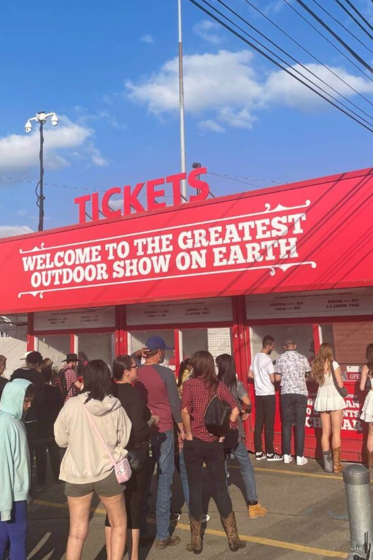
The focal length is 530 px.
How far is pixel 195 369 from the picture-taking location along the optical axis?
557cm

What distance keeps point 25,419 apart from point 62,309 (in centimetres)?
575

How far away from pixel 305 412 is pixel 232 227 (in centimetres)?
358

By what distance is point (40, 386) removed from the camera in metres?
7.77

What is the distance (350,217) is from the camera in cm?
873

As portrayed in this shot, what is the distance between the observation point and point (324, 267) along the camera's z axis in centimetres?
891

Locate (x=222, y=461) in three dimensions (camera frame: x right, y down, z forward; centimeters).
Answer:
(37, 181, 539)

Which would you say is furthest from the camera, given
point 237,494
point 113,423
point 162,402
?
point 237,494

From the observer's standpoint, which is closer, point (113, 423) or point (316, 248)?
point (113, 423)

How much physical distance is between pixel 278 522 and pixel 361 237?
15.0ft

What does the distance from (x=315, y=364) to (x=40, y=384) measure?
14.0 ft

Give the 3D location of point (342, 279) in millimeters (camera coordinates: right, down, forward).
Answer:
(2564, -12, 8665)

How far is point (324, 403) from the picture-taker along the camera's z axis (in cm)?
843

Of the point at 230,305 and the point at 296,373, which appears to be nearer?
the point at 296,373

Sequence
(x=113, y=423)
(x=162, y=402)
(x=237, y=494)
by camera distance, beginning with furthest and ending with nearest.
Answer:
1. (x=237, y=494)
2. (x=162, y=402)
3. (x=113, y=423)

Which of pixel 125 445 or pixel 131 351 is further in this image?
pixel 131 351

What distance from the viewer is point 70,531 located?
4378mm

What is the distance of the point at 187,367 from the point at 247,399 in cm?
156

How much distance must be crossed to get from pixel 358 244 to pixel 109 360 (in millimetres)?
6970

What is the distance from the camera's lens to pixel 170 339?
39.1ft

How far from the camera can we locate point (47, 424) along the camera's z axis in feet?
27.5

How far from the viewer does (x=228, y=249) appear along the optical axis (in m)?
10.1

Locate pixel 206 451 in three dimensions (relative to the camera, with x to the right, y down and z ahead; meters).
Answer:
(0.20, 1.71, 5.34)
